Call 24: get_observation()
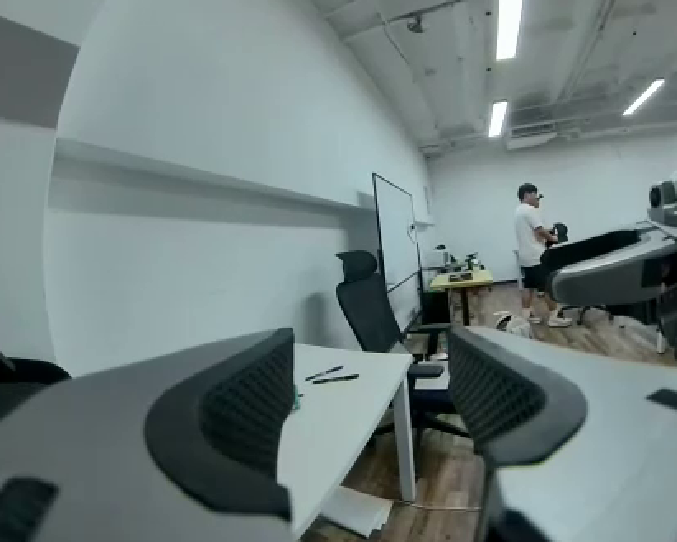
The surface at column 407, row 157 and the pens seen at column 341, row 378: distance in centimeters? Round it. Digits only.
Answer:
352
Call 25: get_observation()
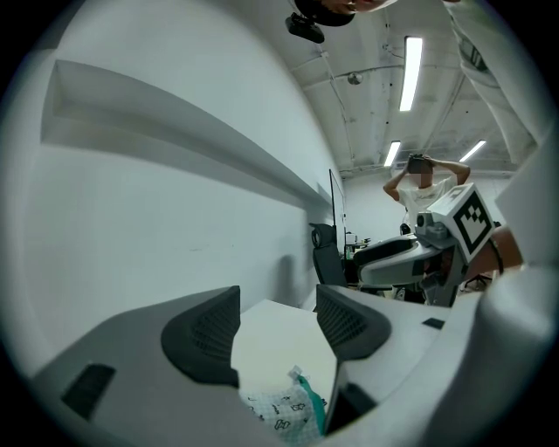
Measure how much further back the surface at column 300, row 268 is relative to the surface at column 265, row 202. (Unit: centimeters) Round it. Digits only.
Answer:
40
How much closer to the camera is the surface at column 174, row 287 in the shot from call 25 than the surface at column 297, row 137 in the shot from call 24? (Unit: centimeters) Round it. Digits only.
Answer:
83
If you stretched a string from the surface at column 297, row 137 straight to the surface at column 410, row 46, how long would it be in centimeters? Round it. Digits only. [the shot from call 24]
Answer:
216
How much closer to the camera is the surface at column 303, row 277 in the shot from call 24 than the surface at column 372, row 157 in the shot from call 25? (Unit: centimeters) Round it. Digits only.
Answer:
194
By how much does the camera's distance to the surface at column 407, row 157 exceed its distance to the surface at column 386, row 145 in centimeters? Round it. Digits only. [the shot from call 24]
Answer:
89
